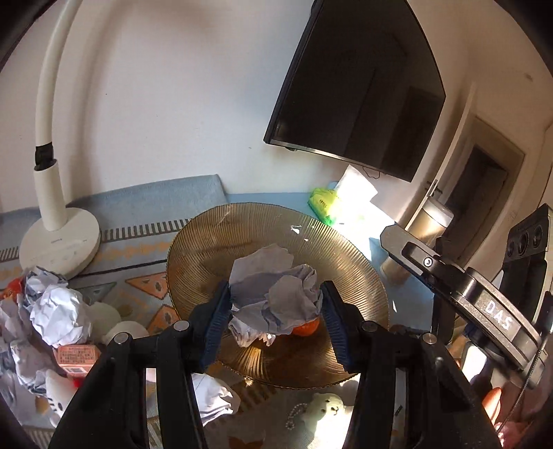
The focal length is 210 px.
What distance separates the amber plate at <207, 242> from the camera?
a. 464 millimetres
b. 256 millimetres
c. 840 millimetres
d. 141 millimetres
b.
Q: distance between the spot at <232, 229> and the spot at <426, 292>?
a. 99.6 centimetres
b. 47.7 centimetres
b.
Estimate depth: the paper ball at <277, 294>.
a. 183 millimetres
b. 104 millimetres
b.
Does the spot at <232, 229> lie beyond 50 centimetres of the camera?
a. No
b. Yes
a.
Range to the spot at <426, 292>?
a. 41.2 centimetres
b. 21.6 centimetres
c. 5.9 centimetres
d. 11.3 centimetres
a.
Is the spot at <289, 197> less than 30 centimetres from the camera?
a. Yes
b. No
b.
